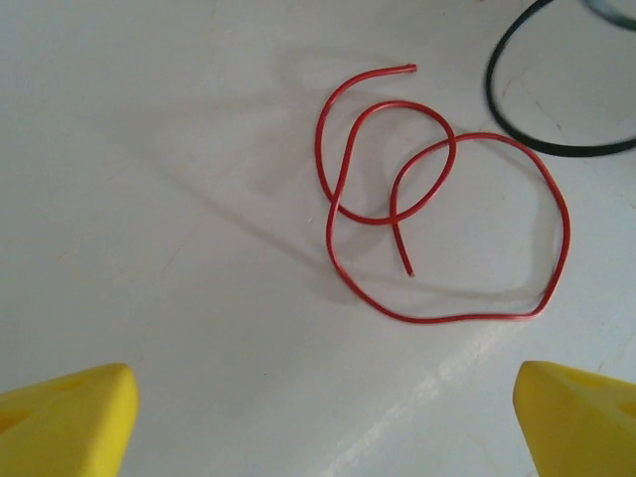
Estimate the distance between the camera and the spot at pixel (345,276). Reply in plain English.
It's about 181 mm away.

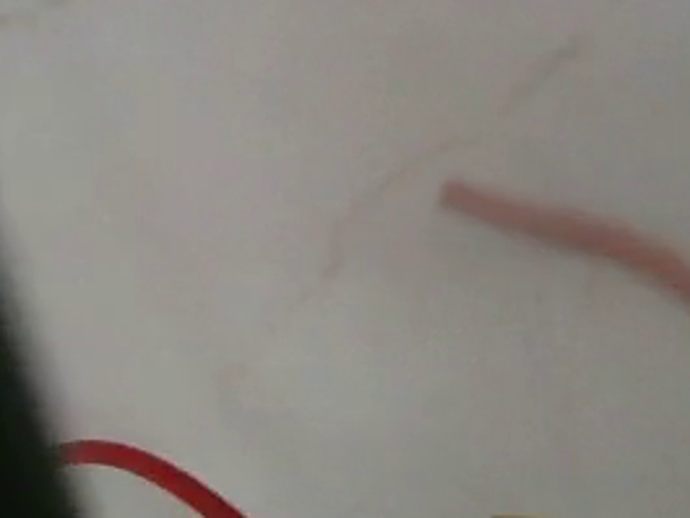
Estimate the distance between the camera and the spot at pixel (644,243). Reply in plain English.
It's about 191 mm away.

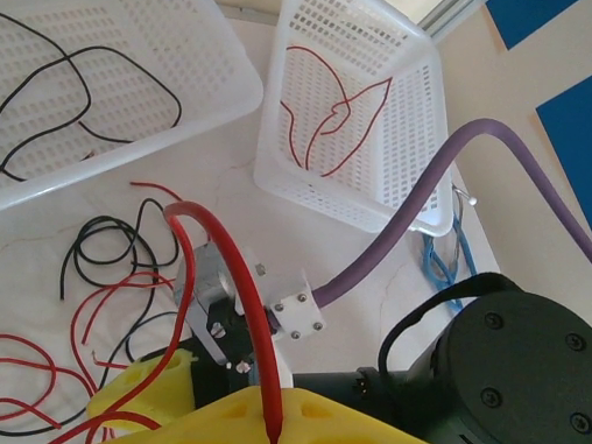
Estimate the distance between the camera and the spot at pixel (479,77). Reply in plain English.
It's about 843 mm away.

